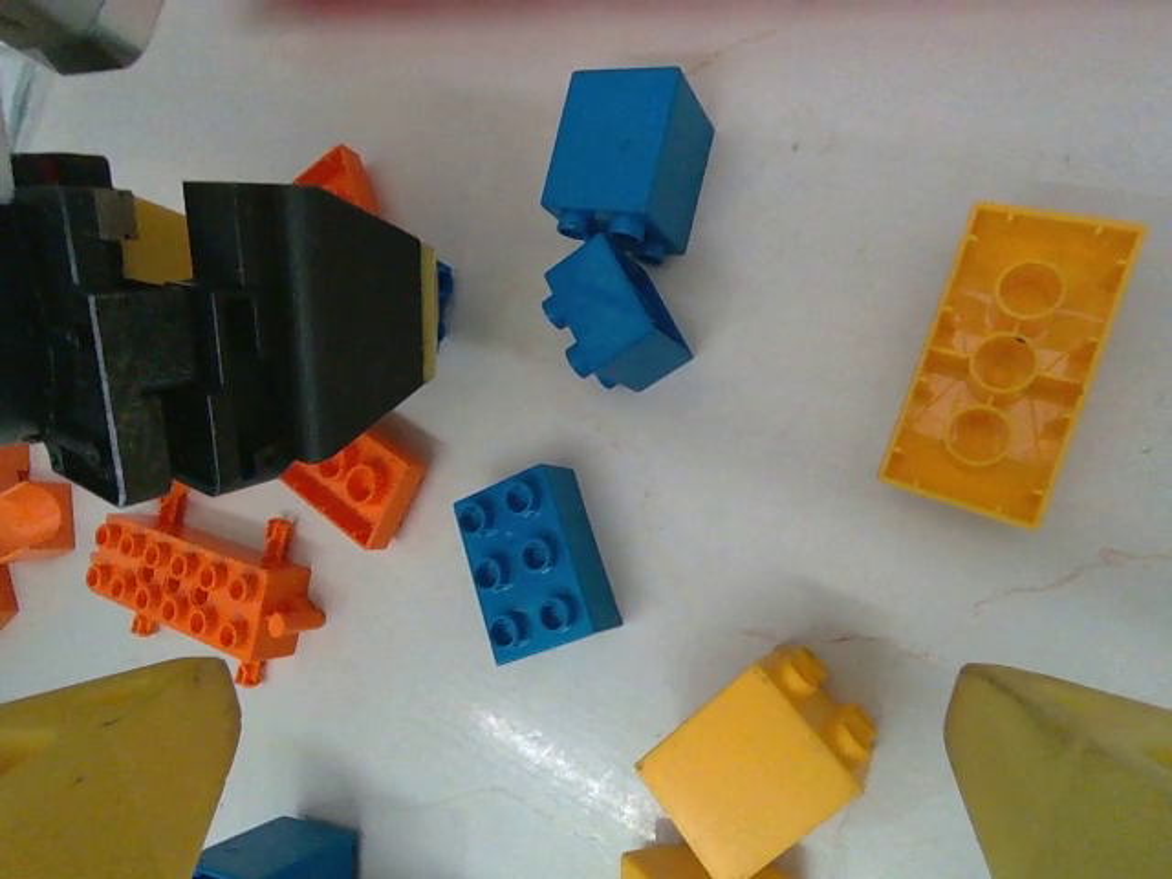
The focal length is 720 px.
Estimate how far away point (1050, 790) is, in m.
0.075
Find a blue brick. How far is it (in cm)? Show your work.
Pixel: (539, 575)
Edge pixels: (506, 479), (560, 645)
Span in the image = √((560 − 506)² + (645 − 479)²) = 175 px
Real span ≈ 4.6 cm
Distance = focal length × real span ÷ span in the image = 720 × 4.6 ÷ 175 = 18.9 cm
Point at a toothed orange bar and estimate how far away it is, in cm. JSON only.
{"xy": [238, 599], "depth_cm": 23.8}
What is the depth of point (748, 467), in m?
0.191
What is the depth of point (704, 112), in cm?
19.8
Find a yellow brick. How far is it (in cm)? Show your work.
Pixel: (771, 759)
Edge pixels: (680, 830), (837, 704)
Span in the image = √((837 − 680)² + (830 − 704)²) = 201 px
Real span ≈ 4.4 cm
Distance = focal length × real span ÷ span in the image = 720 × 4.4 ÷ 201 = 15.8 cm
